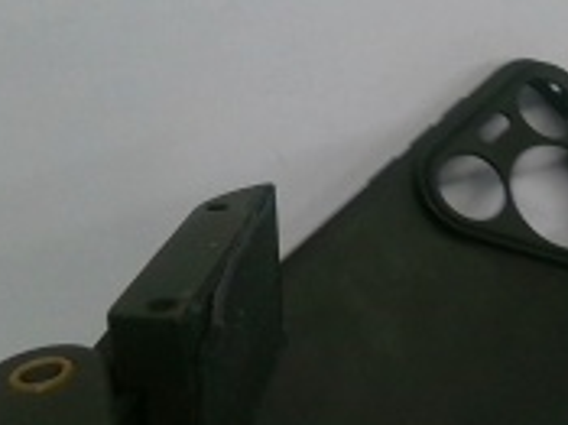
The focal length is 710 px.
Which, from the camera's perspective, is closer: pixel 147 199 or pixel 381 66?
pixel 147 199

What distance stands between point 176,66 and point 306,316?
0.235 ft

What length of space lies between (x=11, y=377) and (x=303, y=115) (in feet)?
0.390

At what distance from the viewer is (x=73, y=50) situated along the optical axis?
17.7cm

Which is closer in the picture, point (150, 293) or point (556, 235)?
point (150, 293)

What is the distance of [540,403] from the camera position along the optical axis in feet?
0.489

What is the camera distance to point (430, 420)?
0.144 m

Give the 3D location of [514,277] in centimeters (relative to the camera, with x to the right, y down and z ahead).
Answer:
(5.4, 1.5, 15.9)

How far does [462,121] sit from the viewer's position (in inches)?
6.81

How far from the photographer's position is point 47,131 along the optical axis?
6.59 inches

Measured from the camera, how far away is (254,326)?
9.2 centimetres

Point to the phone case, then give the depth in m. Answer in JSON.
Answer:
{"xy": [436, 374], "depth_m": 0.148}

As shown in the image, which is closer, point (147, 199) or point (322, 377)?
point (322, 377)

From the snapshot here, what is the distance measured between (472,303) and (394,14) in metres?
0.089

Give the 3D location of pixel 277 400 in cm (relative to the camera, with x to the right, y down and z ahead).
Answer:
(-0.1, 3.7, 14.1)

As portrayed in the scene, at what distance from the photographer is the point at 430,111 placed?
18.7 cm

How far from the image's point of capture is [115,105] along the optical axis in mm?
173

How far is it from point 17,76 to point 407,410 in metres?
0.114
